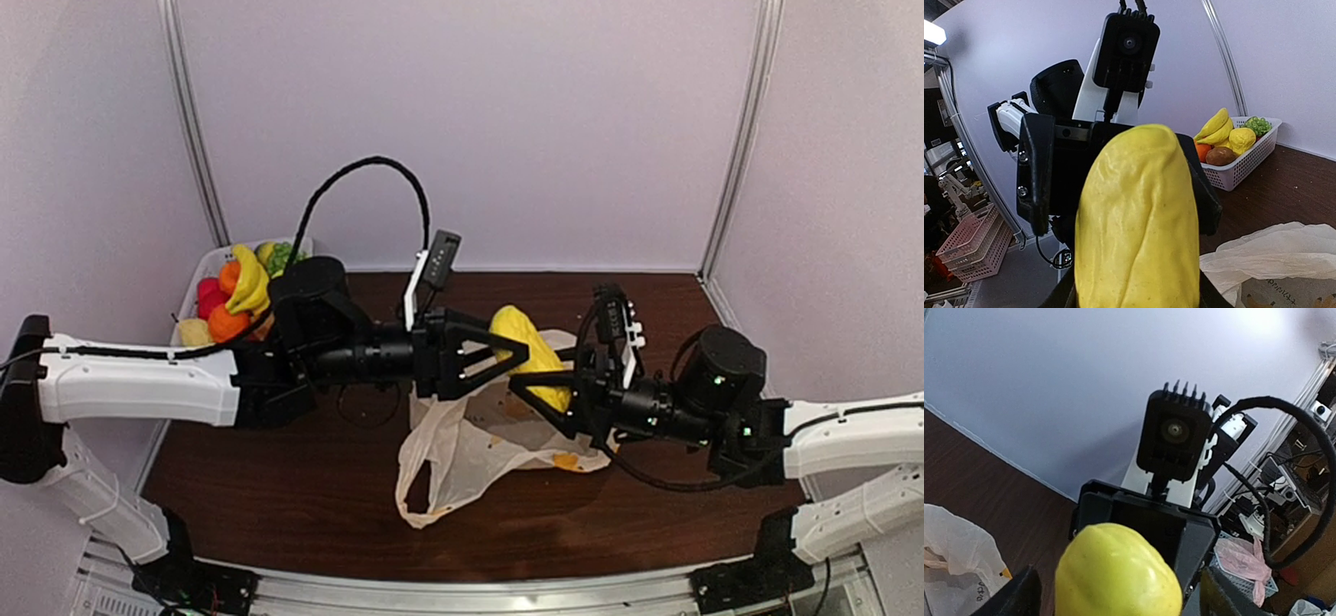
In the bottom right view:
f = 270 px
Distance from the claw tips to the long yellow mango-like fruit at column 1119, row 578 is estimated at 0.039 m.
